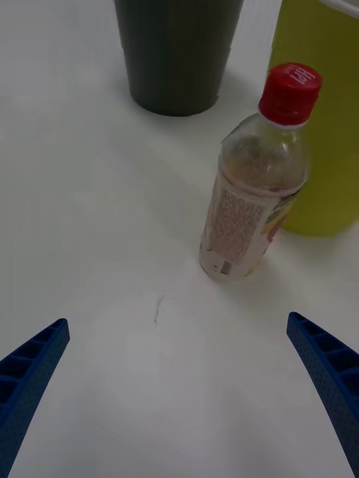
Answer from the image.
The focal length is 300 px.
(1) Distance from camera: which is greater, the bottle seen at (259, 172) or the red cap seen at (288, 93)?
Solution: Between the bottle seen at (259, 172) and the red cap seen at (288, 93), the object deeper in the scene is the bottle.
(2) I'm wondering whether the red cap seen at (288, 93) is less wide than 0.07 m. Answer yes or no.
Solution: yes
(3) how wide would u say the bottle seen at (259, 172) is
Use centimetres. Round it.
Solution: The estimated width of the bottle seen at (259, 172) is 6 cm.
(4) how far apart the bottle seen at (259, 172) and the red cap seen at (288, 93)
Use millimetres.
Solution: Measured point to point, the bottle seen at (259, 172) and the red cap seen at (288, 93) are 50 mm apart.
